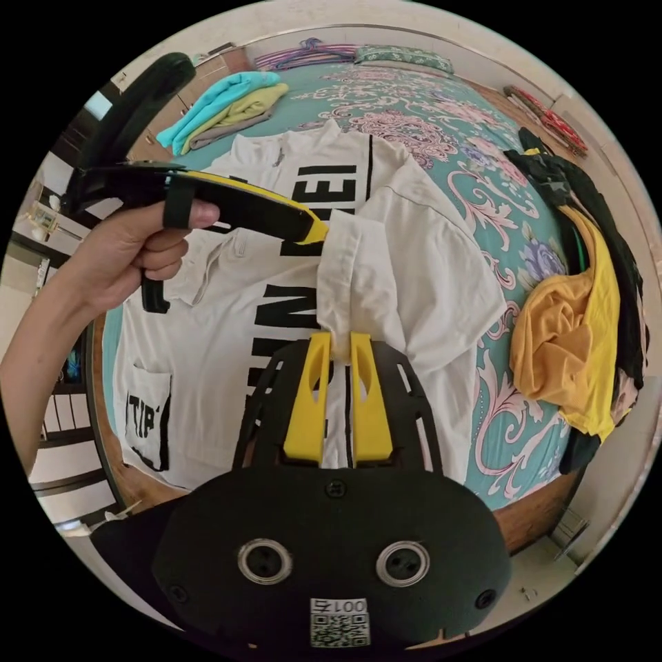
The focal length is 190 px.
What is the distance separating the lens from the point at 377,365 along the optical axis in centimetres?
9.1

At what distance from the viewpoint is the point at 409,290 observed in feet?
0.528

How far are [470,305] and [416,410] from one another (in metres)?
0.135

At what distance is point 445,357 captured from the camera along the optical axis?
15.4 centimetres

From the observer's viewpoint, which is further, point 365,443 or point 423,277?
point 423,277

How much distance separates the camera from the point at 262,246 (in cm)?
20.0

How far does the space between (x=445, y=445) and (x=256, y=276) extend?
0.256 m

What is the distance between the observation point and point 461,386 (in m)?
0.154

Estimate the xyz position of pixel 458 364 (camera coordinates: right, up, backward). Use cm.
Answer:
(11.9, -2.5, -15.7)

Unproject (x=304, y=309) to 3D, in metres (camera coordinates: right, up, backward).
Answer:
(-0.026, 0.027, -0.178)

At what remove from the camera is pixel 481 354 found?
16.1cm

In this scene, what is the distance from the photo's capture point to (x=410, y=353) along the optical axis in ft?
0.499

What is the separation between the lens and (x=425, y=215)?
0.526ft

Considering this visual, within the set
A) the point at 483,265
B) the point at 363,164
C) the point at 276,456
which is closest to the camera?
the point at 276,456

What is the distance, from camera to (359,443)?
0.061 meters

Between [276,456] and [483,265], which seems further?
[483,265]

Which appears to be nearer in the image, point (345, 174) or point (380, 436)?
point (380, 436)

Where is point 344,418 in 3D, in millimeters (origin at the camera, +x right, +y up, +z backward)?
(11, -72, -165)

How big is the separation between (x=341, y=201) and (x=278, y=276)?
119 millimetres

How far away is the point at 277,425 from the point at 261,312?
141 millimetres

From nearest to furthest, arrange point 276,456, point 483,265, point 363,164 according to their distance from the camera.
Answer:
point 276,456
point 483,265
point 363,164

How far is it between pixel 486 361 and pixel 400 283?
12.1 centimetres

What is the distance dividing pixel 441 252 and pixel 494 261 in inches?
3.56
